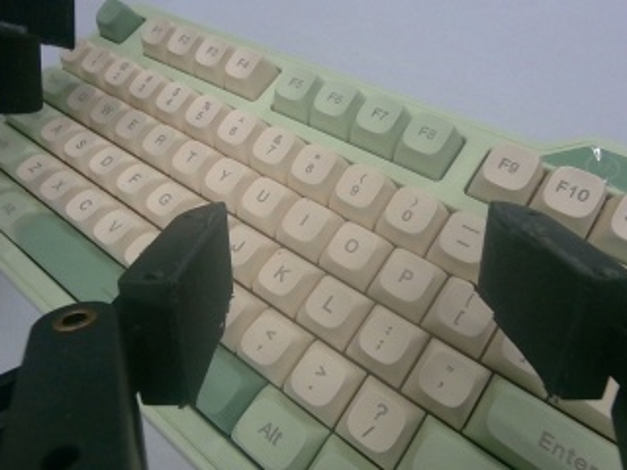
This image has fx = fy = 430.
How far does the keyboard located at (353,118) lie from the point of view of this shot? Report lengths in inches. Approx. 6.1 inches.
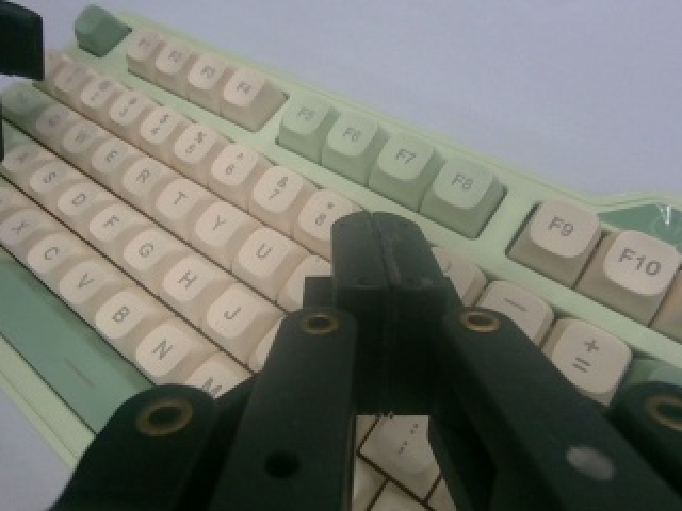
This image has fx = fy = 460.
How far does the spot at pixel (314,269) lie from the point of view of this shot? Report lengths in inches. Approx. 5.1 inches.
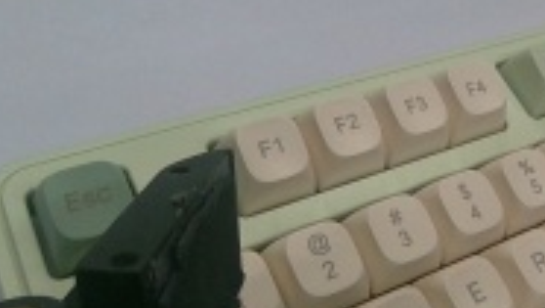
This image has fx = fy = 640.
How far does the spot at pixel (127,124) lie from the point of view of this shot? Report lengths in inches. Approx. 7.3 inches.
